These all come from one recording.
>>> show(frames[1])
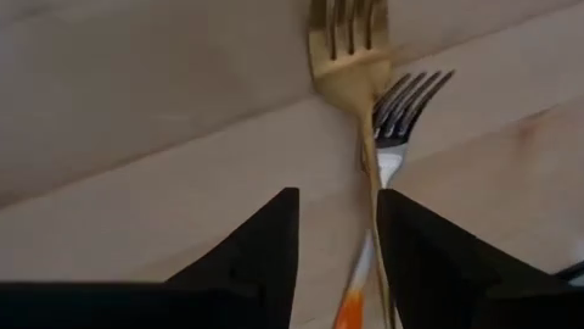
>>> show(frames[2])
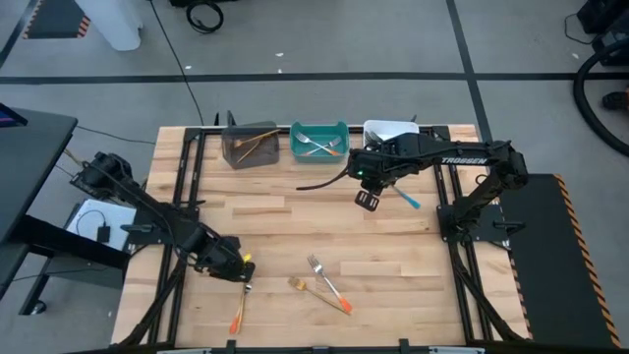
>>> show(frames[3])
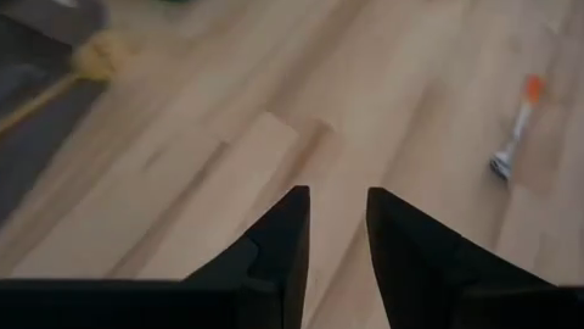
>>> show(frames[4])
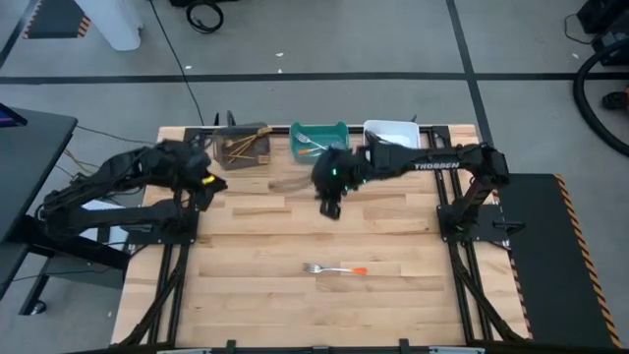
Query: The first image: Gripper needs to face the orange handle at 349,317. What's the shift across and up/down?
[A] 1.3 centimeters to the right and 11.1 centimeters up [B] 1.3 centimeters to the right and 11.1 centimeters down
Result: [B]
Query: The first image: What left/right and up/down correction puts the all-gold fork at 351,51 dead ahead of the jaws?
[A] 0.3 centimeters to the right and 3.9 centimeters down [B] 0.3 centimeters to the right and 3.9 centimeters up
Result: [B]
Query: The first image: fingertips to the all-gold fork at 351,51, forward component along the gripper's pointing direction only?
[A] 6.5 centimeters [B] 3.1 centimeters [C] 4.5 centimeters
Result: [B]
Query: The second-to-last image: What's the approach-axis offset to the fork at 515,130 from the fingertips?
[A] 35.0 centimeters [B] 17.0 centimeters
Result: [A]
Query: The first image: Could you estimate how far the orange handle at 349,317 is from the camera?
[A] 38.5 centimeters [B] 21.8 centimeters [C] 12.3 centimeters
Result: [B]
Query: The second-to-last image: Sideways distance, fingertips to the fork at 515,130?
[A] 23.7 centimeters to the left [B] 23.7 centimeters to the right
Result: [B]
